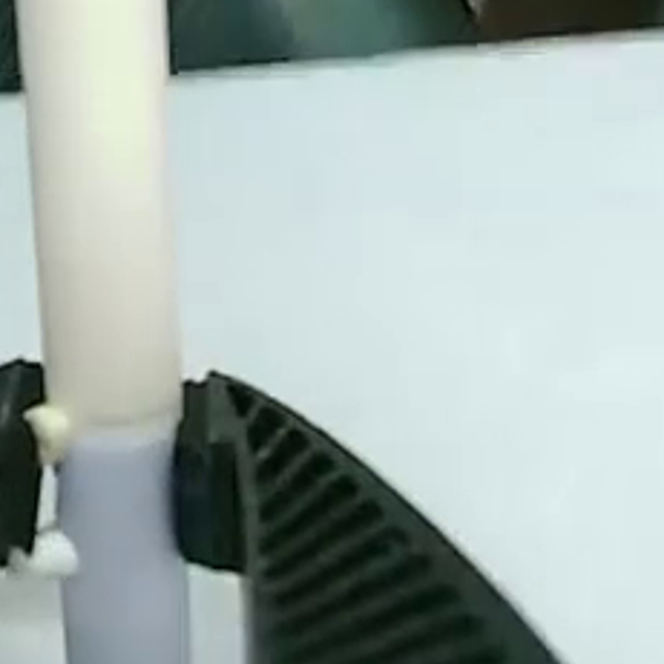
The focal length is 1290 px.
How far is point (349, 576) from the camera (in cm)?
10.0
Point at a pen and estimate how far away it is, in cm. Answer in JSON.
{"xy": [84, 44], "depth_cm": 11.9}
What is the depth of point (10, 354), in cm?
53.0
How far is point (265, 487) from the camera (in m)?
0.11
